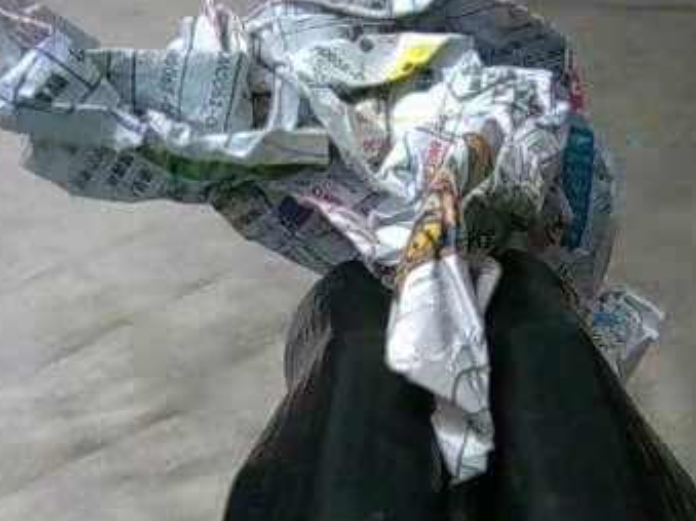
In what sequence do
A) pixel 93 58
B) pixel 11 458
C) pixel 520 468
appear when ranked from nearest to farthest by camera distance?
pixel 520 468 → pixel 93 58 → pixel 11 458

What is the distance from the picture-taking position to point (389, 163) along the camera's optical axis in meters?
0.095

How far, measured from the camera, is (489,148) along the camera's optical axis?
0.097m

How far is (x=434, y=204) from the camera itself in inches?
3.36

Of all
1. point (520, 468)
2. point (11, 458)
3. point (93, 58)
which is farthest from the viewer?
point (11, 458)

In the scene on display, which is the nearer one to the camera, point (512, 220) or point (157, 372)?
point (512, 220)

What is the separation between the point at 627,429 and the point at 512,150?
0.044 m

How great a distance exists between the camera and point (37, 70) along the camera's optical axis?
0.289 ft

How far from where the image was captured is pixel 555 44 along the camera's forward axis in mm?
115

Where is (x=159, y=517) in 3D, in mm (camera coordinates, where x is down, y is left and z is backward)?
(159, 116, -518)

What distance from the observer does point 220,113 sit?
0.096 meters

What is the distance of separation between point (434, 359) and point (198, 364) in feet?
1.895

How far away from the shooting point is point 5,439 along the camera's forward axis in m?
0.563

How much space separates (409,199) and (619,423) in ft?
0.120

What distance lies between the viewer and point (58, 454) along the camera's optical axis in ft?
1.820

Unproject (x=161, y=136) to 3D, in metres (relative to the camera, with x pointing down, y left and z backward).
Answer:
(-0.014, 0.021, -0.092)

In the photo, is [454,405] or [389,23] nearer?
[454,405]

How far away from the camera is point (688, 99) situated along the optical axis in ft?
3.326

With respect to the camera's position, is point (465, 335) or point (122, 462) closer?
point (465, 335)

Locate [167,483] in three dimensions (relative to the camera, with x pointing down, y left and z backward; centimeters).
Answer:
(14.3, 11.6, -54.0)

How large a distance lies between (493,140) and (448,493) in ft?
0.155

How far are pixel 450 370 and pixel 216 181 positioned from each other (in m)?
0.047

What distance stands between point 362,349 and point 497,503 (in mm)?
16
